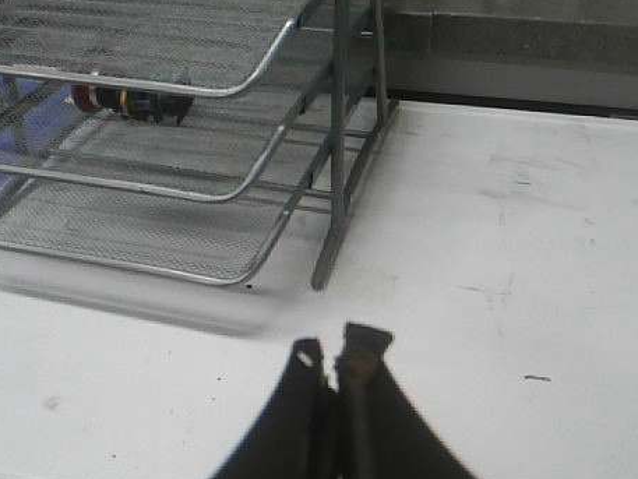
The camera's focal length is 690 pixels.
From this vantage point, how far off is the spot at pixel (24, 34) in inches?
Roughly 18 inches.
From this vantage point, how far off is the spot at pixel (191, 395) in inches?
Roughly 16 inches.
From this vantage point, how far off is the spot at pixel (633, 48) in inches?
Roughly 24 inches.
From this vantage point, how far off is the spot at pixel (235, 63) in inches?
Roughly 16 inches.
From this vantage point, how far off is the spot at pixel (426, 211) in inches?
Roughly 22 inches.
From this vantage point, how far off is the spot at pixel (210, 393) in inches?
Roughly 16 inches.
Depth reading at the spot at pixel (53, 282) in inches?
Roughly 20 inches.
